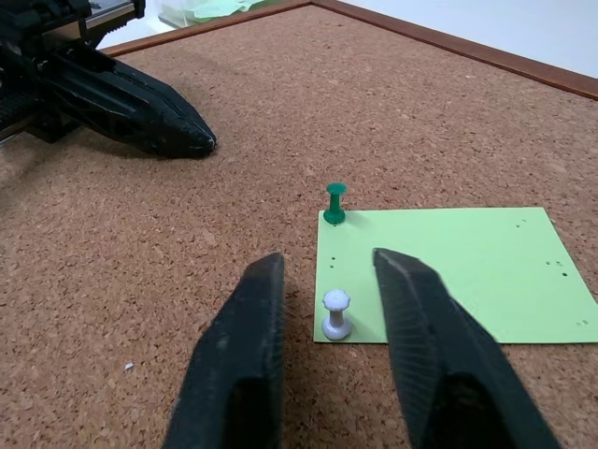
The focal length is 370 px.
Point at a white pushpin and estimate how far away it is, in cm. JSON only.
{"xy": [337, 313], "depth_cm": 9.2}
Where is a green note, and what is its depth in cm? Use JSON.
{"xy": [449, 270], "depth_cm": 11.1}
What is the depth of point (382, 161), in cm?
15.2
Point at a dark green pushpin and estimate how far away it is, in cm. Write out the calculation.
Pixel: (334, 201)
Edge pixels: (334, 224), (336, 182)
Size in pixels = √((336 - 334)² + (224 - 182)²) = 42 px
True size ≈ 1.4 cm
Distance from the camera = focal length × true size / size in pixels = 370 × 1.4 / 42 = 12.3 cm
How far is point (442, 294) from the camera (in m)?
0.073
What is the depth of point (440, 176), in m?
0.143
